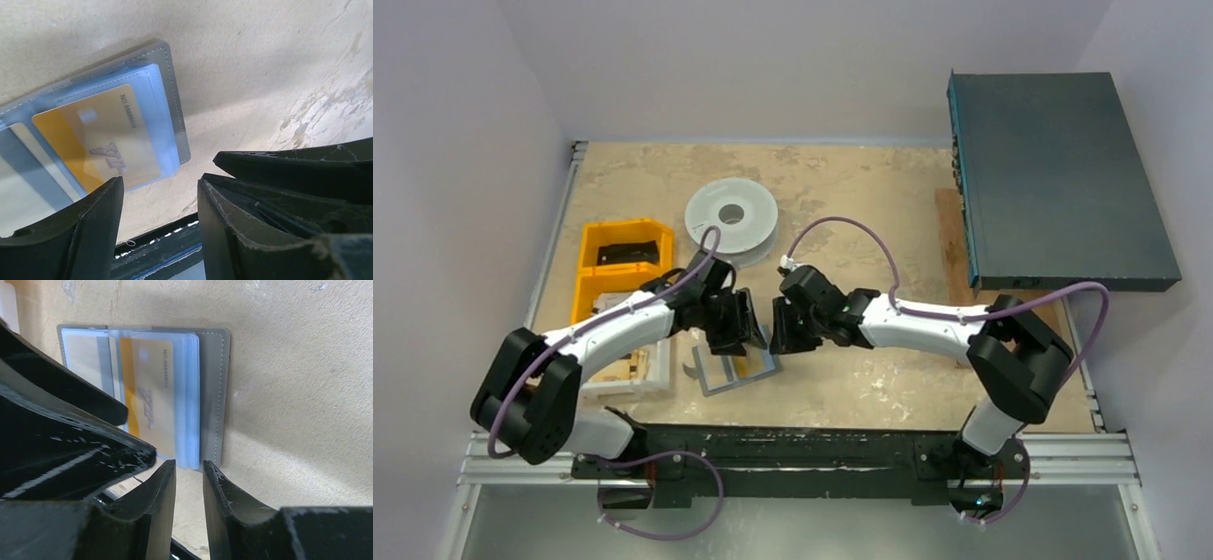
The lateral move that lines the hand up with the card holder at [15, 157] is 80 millimetres to the left.
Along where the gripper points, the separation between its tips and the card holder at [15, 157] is 6 millimetres.
